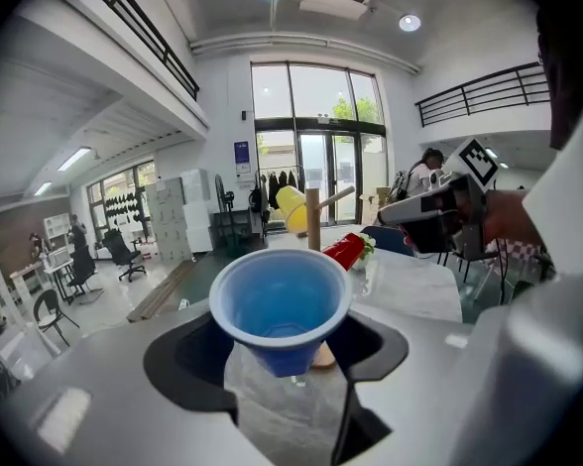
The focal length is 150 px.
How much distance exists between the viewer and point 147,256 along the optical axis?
2.791 metres

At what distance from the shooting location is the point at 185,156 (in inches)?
101.32

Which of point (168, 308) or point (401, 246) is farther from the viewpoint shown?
point (168, 308)

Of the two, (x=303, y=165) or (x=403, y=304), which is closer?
(x=403, y=304)

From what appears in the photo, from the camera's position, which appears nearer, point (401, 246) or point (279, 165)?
point (401, 246)

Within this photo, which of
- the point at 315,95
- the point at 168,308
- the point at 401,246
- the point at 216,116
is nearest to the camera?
the point at 401,246

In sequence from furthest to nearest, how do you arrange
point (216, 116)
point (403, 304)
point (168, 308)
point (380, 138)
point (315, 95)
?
point (380, 138) > point (315, 95) > point (216, 116) > point (168, 308) > point (403, 304)

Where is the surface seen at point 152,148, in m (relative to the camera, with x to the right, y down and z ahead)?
(-3.129, -1.938, 2.271)

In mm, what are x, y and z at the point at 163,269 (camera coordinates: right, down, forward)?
(-2620, 769, 2408)

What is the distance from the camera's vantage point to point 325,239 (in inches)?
122.75

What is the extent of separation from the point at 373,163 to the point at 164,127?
505.7 cm

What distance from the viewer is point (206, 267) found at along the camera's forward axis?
7.191ft

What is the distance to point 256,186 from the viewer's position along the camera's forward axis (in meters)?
3.037

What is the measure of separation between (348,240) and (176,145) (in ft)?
12.924

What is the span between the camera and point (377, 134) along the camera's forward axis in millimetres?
3429

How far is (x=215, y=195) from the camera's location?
2953 mm

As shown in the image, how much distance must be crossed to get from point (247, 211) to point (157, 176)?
2.365 m

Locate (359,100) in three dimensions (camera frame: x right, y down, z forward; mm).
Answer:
(1949, -3624, 3127)

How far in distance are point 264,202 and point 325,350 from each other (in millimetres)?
2854

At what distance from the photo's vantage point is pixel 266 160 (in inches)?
124.52

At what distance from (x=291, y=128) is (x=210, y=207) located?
256.7 centimetres

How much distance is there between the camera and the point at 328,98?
9.836ft

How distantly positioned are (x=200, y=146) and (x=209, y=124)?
1.709 ft
